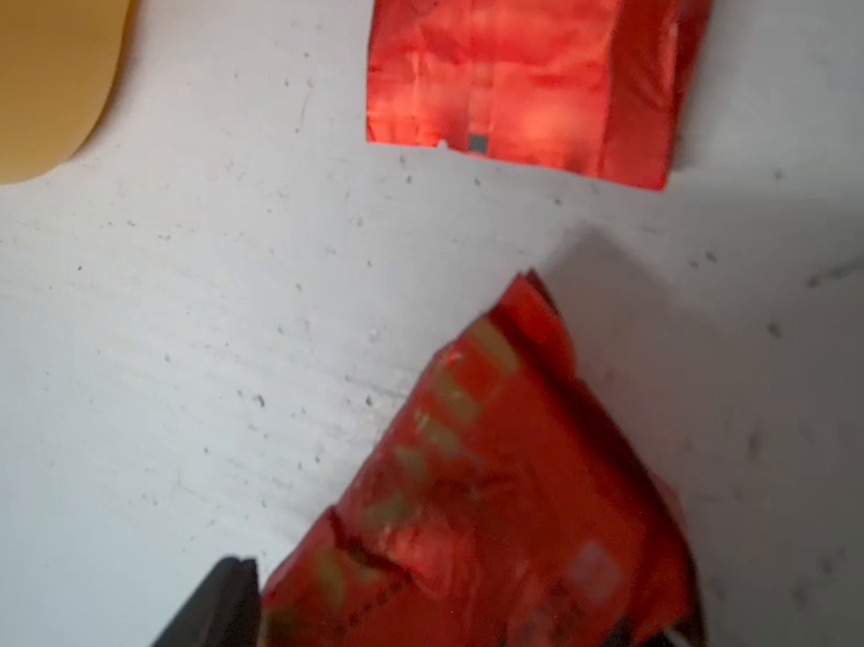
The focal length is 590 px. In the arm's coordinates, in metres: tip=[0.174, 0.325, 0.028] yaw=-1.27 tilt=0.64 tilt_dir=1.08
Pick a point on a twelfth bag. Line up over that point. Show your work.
Twelfth bag: at (481, 529)
Going straight down, the gripper lands at: (408, 586)
Error right in the image ~ 0.015 m
Error up in the image ~ 0.016 m
Image right, in the arm's axes = (cos(yaw), sin(yaw)) = (cos(-1.27), sin(-1.27)) = (0.296, -0.955)
Image up, in the arm's axes = (-sin(yaw), cos(yaw)) = (0.955, 0.296)
Move = error right * image right + error up * image up = 0.015 * (0.296, -0.955) + 0.016 * (0.955, 0.296) = (0.020, -0.010) m
Target = tip + move = (0.174, 0.325) + (0.020, -0.010) = (0.194, 0.315) m
Length of the move = sqrt(0.020**2 + (-0.010)**2) = 0.022 m
Already lined up (within 0.02 m)? 0.022 >= 0.02, so no
